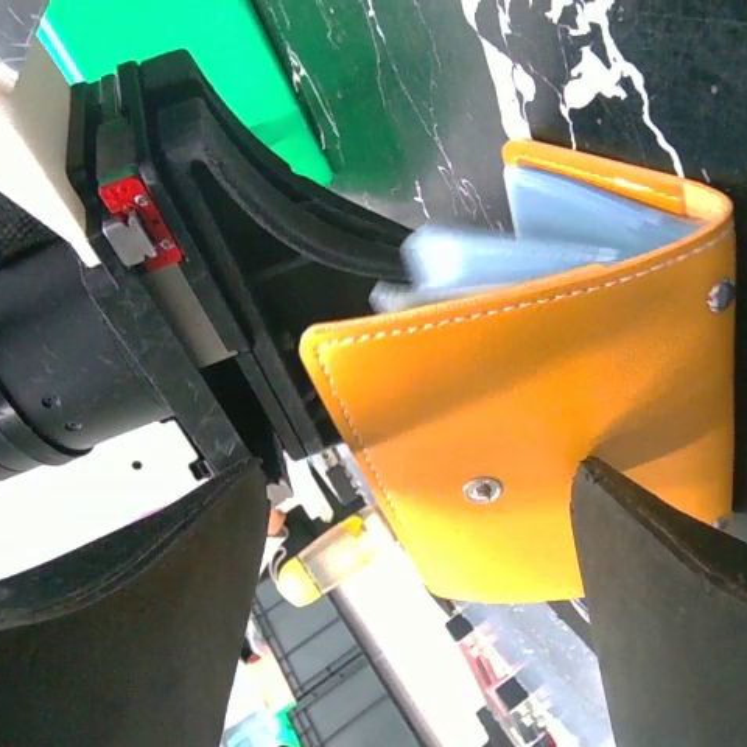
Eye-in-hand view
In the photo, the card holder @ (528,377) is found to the right of the gripper.
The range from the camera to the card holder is 12.7 centimeters.
